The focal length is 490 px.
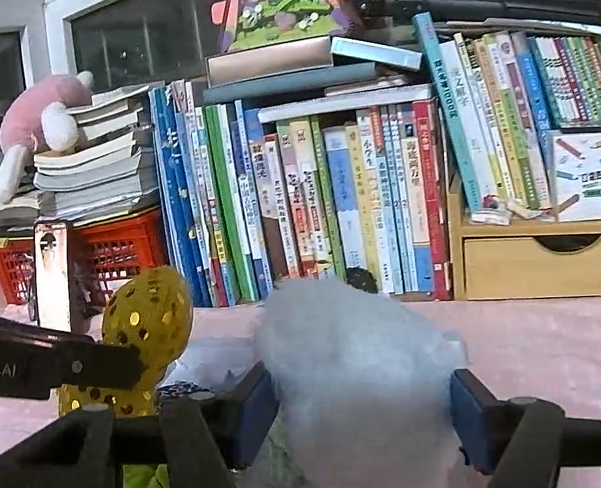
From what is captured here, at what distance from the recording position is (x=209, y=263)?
624 millimetres

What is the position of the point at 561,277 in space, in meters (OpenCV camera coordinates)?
(0.277, 0.034, 0.472)

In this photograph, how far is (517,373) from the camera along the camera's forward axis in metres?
0.381

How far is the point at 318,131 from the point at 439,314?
24.8 centimetres

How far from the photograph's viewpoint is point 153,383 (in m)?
0.221

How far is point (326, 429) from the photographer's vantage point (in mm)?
128

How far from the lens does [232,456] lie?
0.312 feet

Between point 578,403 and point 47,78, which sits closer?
point 578,403

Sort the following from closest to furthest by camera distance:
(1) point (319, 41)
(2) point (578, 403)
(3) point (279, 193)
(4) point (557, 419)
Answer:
(4) point (557, 419), (2) point (578, 403), (1) point (319, 41), (3) point (279, 193)

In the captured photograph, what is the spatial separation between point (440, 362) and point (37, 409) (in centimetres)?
46.7

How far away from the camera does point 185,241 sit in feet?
2.045

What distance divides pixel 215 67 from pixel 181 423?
1.835ft

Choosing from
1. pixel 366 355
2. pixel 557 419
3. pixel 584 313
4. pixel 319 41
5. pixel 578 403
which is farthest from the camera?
pixel 319 41

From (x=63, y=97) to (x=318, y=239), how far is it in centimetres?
42.9

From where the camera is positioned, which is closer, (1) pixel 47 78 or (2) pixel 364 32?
(2) pixel 364 32

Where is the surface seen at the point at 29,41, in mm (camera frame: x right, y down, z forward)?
(-541, -392, 802)

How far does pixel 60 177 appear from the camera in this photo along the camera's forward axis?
2.012ft

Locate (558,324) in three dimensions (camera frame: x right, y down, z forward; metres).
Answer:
(0.253, 0.079, 0.435)

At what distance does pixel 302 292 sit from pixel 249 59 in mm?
482

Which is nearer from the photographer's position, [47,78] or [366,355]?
[366,355]

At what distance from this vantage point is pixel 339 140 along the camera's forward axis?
1.873 feet

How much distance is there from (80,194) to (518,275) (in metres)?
0.551

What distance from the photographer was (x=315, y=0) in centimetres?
56.6
